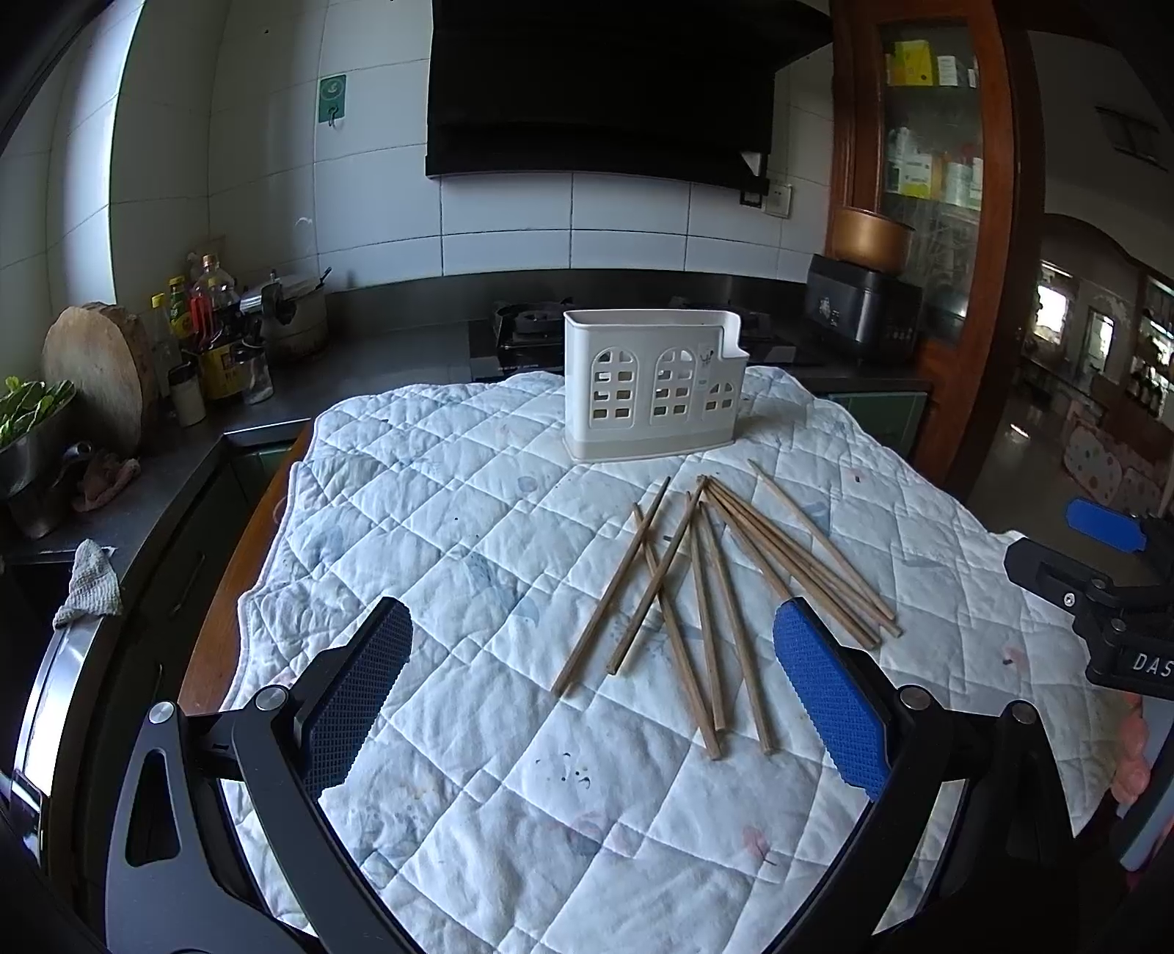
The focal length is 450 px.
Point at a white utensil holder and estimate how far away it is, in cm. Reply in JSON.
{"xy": [654, 379], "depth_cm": 42.9}
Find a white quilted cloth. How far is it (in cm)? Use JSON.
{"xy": [511, 820], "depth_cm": 17.4}
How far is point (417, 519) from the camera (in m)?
0.375
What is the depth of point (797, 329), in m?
1.153
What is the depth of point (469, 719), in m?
0.223
